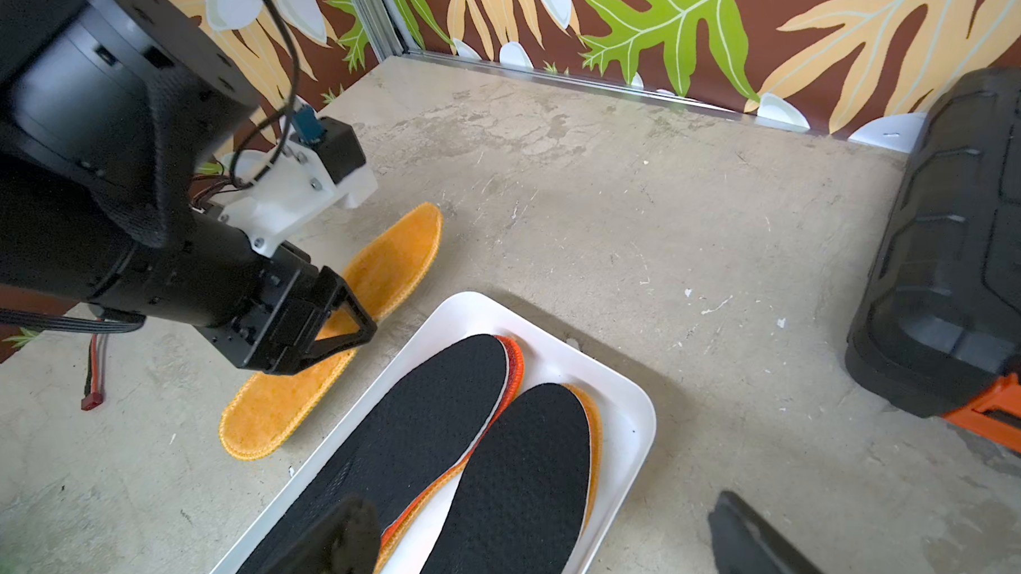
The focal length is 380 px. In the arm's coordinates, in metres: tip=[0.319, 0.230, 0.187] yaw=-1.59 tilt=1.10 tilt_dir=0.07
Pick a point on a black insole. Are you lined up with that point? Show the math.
Black insole: at (511, 531)
Where the gripper would land if lowered straight down: (583, 562)
Offset right in the image ≈ -0.041 m
Offset up in the image ≈ 0.014 m
Image right, in the arm's axes = (cos(yaw), sin(yaw)) = (cos(-1.59), sin(-1.59)) = (-0.019, -1.000)
Image up, in the arm's axes = (-sin(yaw), cos(yaw)) = (1.000, -0.019)
Move = offset right * image right + offset up * image up = -0.041 * (-0.019, -1.000) + 0.014 * (1.000, -0.019) = (0.015, 0.041) m
Target = tip + move = (0.319, 0.230) + (0.015, 0.041) = (0.334, 0.271) m
Length of the move = sqrt(0.015^2 + 0.041^2) = 0.044 m
Lined up (within 0.02 m)? 0.044 >= 0.02, so no
